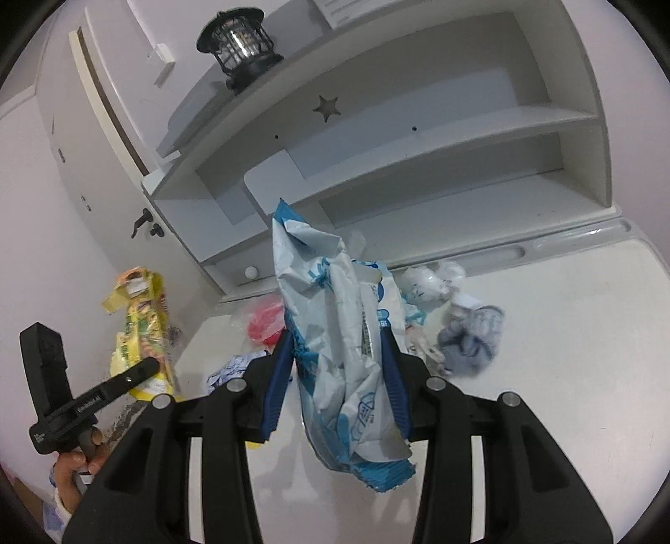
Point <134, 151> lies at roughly 51.2 cm from the camera.
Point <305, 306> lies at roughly 11.3 cm from the camera.
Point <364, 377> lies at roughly 9.9 cm from the camera.
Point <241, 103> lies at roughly 23.9 cm from the camera.
